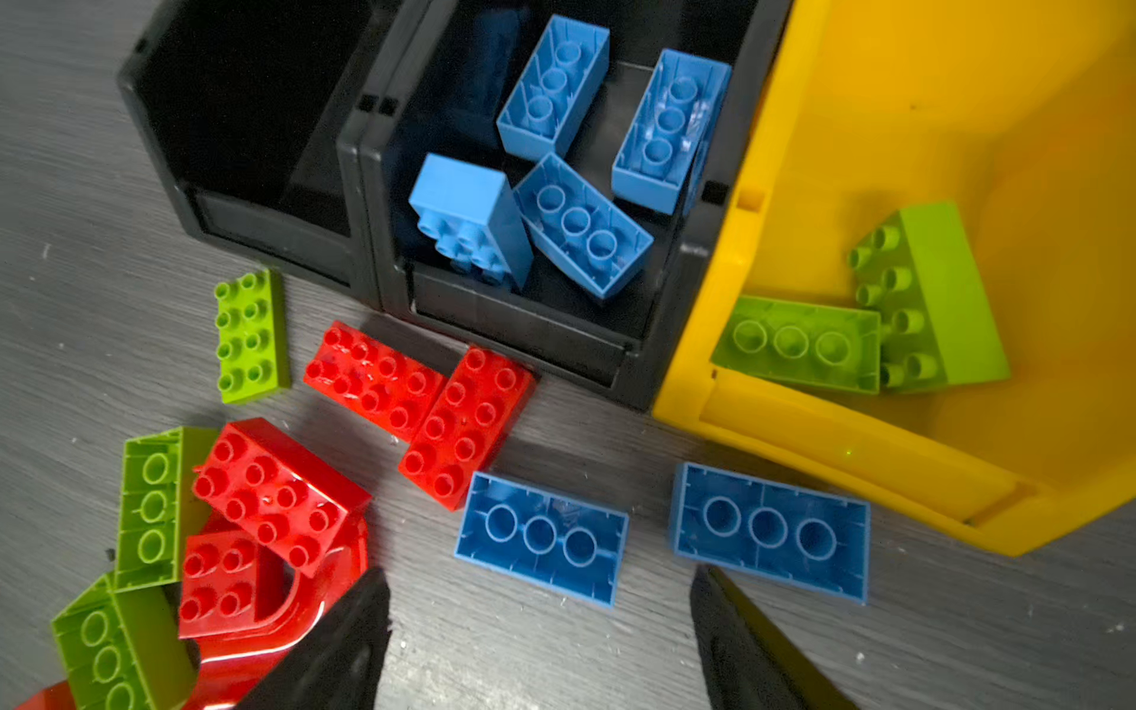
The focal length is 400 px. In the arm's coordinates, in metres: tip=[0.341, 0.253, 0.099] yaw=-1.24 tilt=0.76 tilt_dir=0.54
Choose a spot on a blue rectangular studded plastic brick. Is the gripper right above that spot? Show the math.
Blue rectangular studded plastic brick: at (538, 536)
Where the gripper would land: (575, 540)
Error right in the image: about -0.014 m
Error up in the image: about 0.002 m
Image right, in the arm's axes = (cos(yaw), sin(yaw)) = (cos(-1.24), sin(-1.24)) = (0.325, -0.946)
Image up, in the arm's axes = (-sin(yaw), cos(yaw)) = (0.946, 0.325)
Move = error right * image right + error up * image up = -0.014 * (0.325, -0.946) + 0.002 * (0.946, 0.325) = (-0.003, 0.014) m
New position = tip + move = (0.341, 0.253) + (-0.003, 0.014) = (0.338, 0.267) m
Distance to move = sqrt((-0.003)^2 + 0.014^2) = 0.014 m
Lined up (within 0.02 m)? 0.014 < 0.02, so yes
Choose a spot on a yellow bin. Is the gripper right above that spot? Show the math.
Yellow bin: at (972, 102)
Where the gripper would land: (575, 540)
Error right in the image: about 0.176 m
Error up in the image: about 0.169 m
Image right, in the arm's axes = (cos(yaw), sin(yaw)) = (cos(-1.24), sin(-1.24)) = (0.325, -0.946)
Image up, in the arm's axes = (-sin(yaw), cos(yaw)) = (0.946, 0.325)
Move = error right * image right + error up * image up = 0.176 * (0.325, -0.946) + 0.169 * (0.946, 0.325) = (0.217, -0.112) m
New position = tip + move = (0.341, 0.253) + (0.217, -0.112) = (0.558, 0.141) m
Distance to move = sqrt(0.217^2 + (-0.112)^2) = 0.244 m
Lined up (within 0.02 m)? 0.244 >= 0.02, so no
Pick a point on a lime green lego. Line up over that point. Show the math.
Lime green lego: at (913, 262)
Where the gripper would land: (575, 540)
Error right in the image: about 0.130 m
Error up in the image: about 0.094 m
Image right, in the arm's axes = (cos(yaw), sin(yaw)) = (cos(-1.24), sin(-1.24)) = (0.325, -0.946)
Image up, in the arm's axes = (-sin(yaw), cos(yaw)) = (0.946, 0.325)
Move = error right * image right + error up * image up = 0.130 * (0.325, -0.946) + 0.094 * (0.946, 0.325) = (0.131, -0.092) m
New position = tip + move = (0.341, 0.253) + (0.131, -0.092) = (0.472, 0.161) m
Distance to move = sqrt(0.131^2 + (-0.092)^2) = 0.160 m
Lined up before moving (within 0.02 m)? 0.160 >= 0.02, so no
